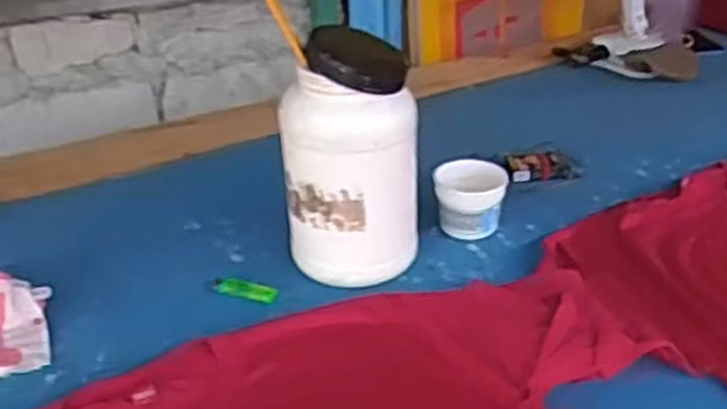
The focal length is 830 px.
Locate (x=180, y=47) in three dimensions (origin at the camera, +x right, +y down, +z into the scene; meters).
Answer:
(-0.313, -0.265, 1.537)

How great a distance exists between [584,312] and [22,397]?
582 millimetres

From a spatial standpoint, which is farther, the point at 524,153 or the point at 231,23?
the point at 231,23

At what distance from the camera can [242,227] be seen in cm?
111.0

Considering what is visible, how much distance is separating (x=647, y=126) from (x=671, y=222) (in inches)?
13.29

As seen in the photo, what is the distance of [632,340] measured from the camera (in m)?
0.821

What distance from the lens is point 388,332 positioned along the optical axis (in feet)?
2.882

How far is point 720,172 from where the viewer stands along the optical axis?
1160 millimetres

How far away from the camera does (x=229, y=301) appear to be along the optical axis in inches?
38.81

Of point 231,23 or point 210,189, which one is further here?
point 231,23

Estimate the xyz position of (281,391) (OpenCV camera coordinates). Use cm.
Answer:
(-8.0, 18.9, 82.5)

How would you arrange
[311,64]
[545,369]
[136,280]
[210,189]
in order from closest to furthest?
1. [545,369]
2. [311,64]
3. [136,280]
4. [210,189]

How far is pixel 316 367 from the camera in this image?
0.850m

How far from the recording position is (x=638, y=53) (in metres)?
1.562

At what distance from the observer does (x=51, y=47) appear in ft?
4.746

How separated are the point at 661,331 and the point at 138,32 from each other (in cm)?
103.2

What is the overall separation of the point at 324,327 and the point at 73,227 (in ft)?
1.315

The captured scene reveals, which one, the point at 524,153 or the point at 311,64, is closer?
the point at 311,64

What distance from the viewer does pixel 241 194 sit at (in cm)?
117.8

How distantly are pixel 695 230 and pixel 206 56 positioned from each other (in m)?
0.920

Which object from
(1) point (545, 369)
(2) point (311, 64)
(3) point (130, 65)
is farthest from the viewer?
(3) point (130, 65)

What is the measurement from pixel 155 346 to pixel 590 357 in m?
0.465

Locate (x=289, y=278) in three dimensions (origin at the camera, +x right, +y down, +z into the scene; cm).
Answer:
(-8.7, 9.2, 101.2)
